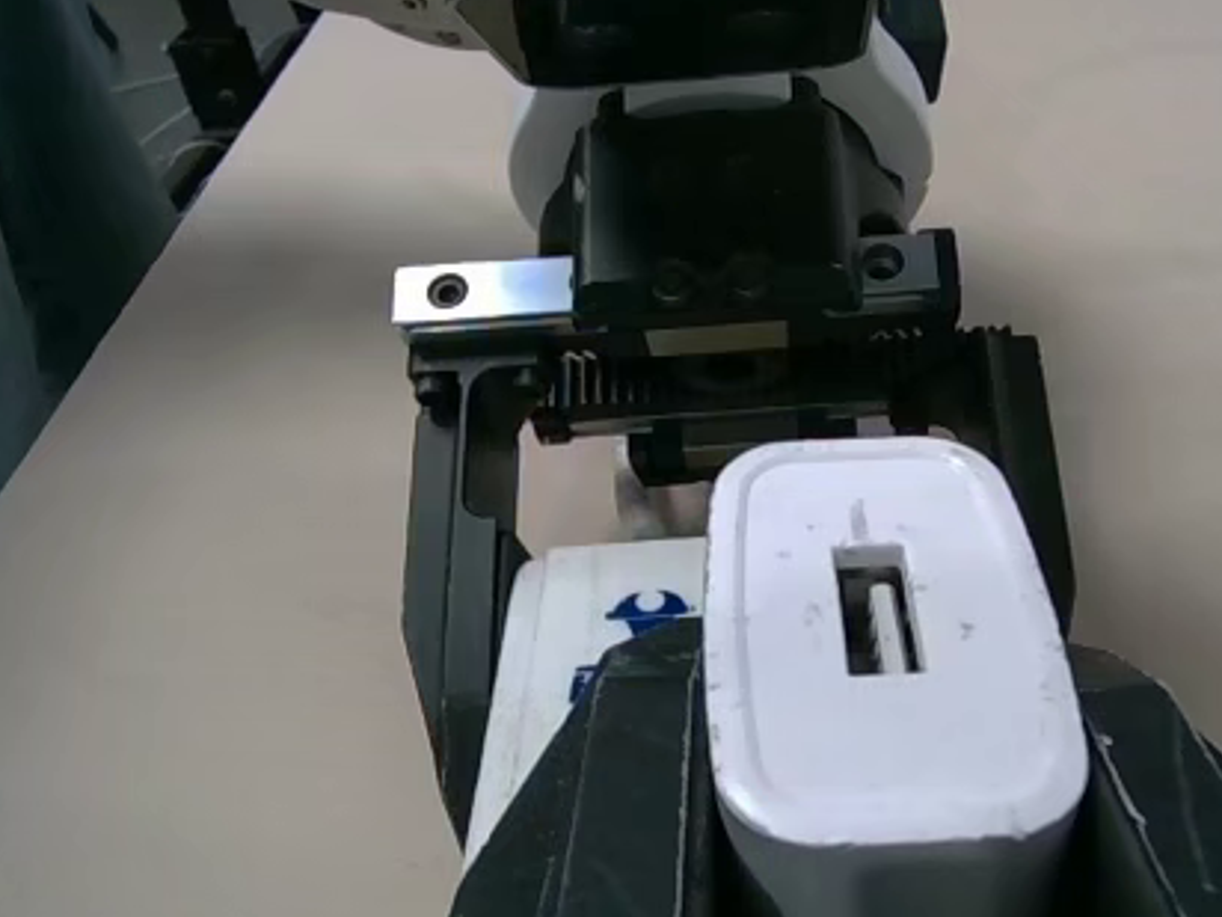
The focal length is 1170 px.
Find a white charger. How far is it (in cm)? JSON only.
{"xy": [897, 731], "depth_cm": 7.0}
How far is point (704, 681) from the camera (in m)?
0.080
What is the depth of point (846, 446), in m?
0.095
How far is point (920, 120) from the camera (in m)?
0.172
